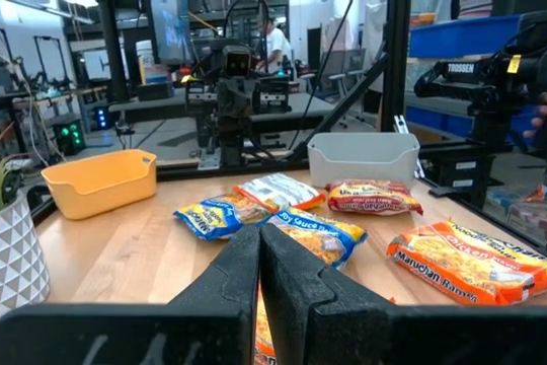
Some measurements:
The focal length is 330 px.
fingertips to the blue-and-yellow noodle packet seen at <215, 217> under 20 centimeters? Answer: No
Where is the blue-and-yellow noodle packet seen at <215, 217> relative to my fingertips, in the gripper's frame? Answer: Left by 3.4 centimeters / down by 15.4 centimeters / forward by 34.3 centimeters
